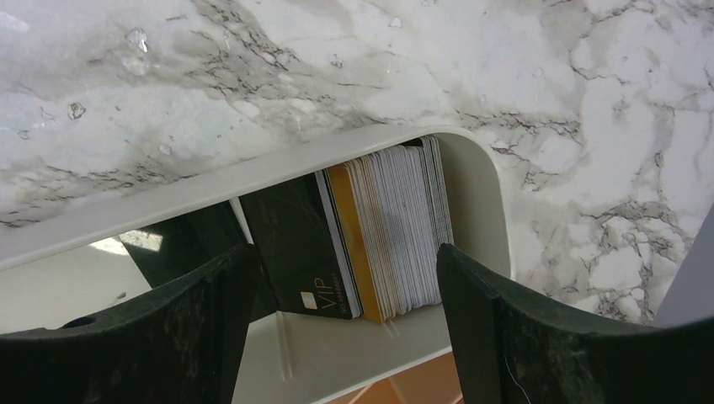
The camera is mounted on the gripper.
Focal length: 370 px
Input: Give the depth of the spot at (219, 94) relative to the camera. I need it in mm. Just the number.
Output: 188
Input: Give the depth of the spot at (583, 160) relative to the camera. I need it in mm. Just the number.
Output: 264
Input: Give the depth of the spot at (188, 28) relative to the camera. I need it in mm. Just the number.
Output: 178
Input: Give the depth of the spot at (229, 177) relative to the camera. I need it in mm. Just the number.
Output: 159
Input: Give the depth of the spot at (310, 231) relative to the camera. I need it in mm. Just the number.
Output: 187
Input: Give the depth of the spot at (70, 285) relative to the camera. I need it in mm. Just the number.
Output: 188
